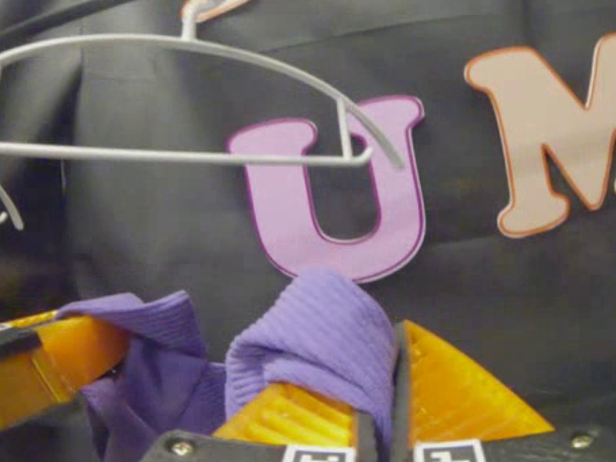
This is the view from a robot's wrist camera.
1. Camera-to-surface at (316,114) range? [cm] Answer in a sentence.
The distance between the camera and the surface at (316,114) comes out to 64.3 centimeters.
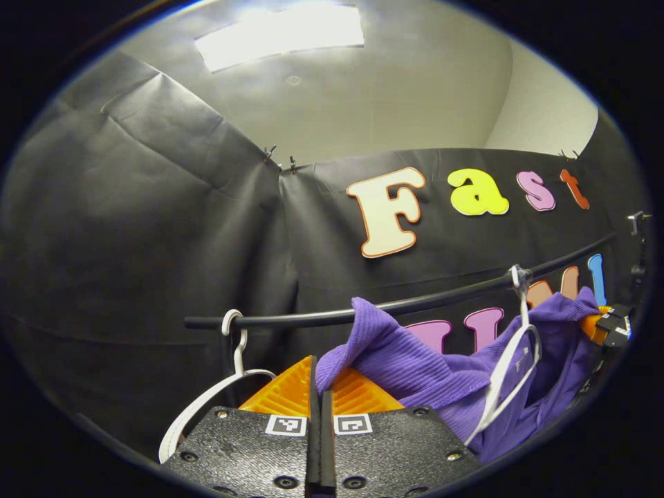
2. Camera-to-surface at (395,132) range? [cm] Answer in a sentence.
The distance between the camera and the surface at (395,132) comes out to 160.2 centimeters.
